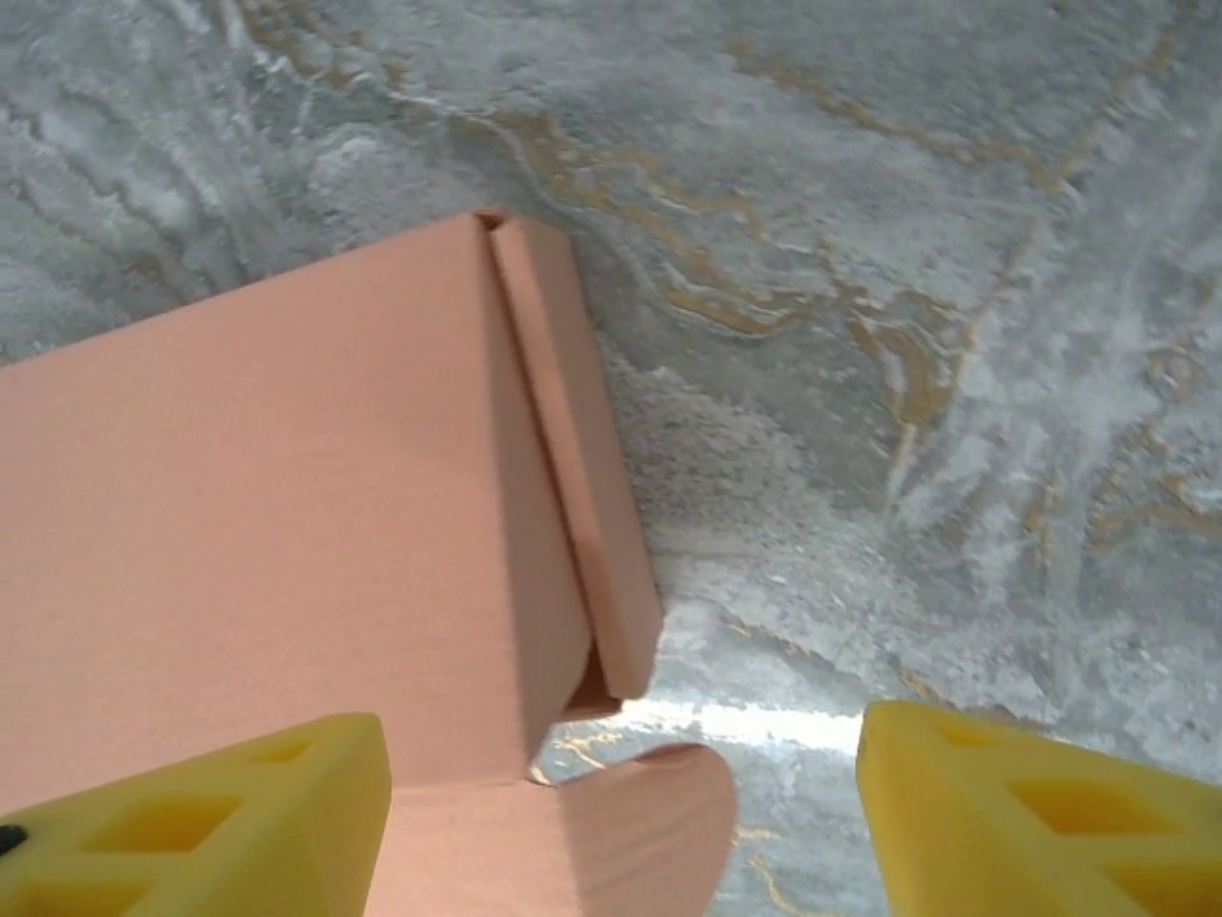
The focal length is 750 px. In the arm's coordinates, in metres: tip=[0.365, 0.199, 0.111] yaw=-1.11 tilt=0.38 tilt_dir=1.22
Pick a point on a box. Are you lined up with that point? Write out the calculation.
Box: pixel (268, 554)
Where the gripper would land: (721, 538)
Offset right in the image ≈ -0.079 m
Offset up in the image ≈ 0.009 m (as if seen from straight overhead; perspective puts the point's pixel below the landing spot)
Image right, in the arm's axes = (cos(yaw), sin(yaw)) = (cos(-1.11), sin(-1.11)) = (0.445, -0.896)
Image up, in the arm's axes = (-sin(yaw), cos(yaw)) = (0.896, 0.445)
Move = offset right × image right + offset up × image up = -0.079 × (0.445, -0.896) + 0.009 × (0.896, 0.445) = (-0.027, 0.075) m
Target = tip + move = (0.365, 0.199) + (-0.027, 0.075) = (0.338, 0.274) m
Length of the move = √((-0.027)² + 0.075²) = 0.080 m
Lined up (within 0.02 m)? 0.080 ≥ 0.02, so no
